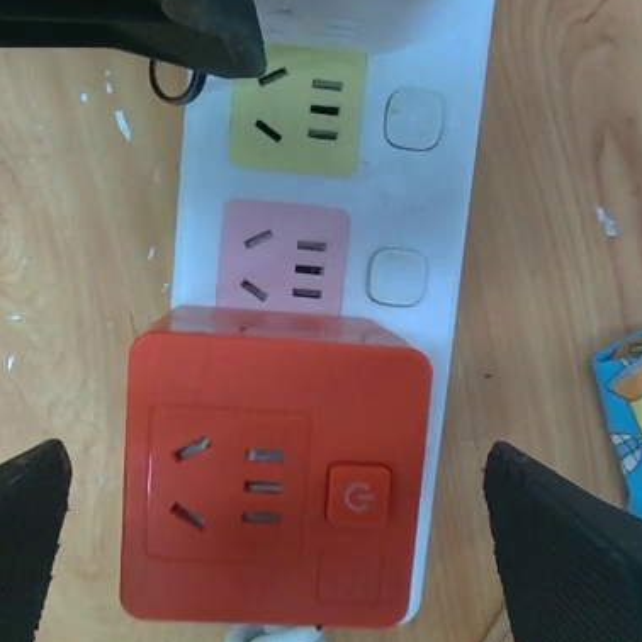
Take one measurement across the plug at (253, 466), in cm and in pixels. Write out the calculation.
Actual size ~ 5.8 cm
Edge pixels: (126, 461), (421, 473)
Size in the image = sqrt((421 - 126)**2 + (473 - 461)**2) = 295 px
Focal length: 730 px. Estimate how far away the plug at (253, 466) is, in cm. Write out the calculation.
Depth = focal length * actual size / size in the image = 730 * 5.8 / 295 = 14.4 cm
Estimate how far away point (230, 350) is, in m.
0.139
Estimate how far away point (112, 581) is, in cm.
23.7
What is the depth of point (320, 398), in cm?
14.2
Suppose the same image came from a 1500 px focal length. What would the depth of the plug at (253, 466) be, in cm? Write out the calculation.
Depth = focal length * actual size / size in the image = 1500 * 5.8 / 295 = 29.5 cm
